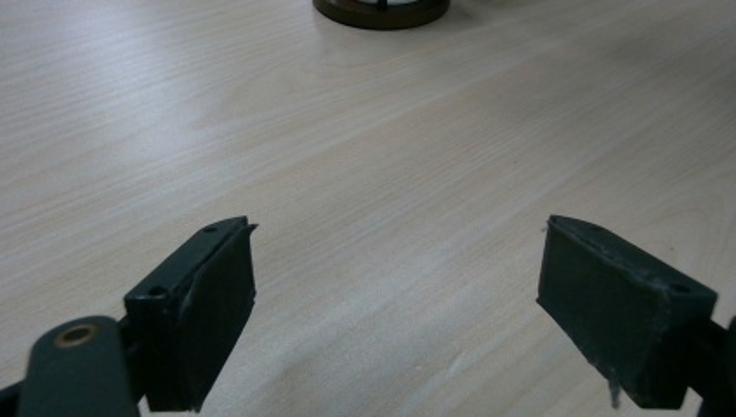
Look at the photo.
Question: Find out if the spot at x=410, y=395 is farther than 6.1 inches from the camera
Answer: No.

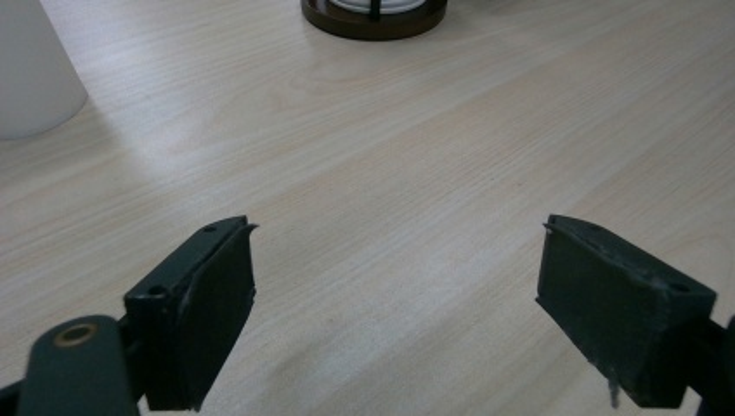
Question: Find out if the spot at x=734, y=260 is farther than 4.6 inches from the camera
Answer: Yes.

